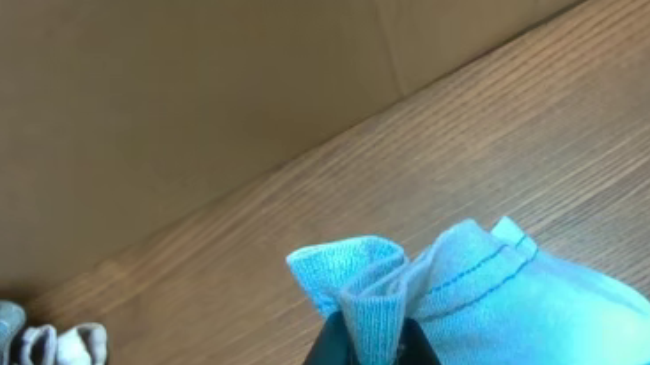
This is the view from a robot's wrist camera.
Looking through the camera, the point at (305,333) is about 47.0 cm away.
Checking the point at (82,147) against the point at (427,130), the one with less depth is the point at (82,147).
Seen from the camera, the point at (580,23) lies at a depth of 49.6 cm.
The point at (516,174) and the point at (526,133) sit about 3.8 cm from each other.
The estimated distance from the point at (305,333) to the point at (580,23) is 36.2 cm.
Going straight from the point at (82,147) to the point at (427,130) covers 27.4 cm.
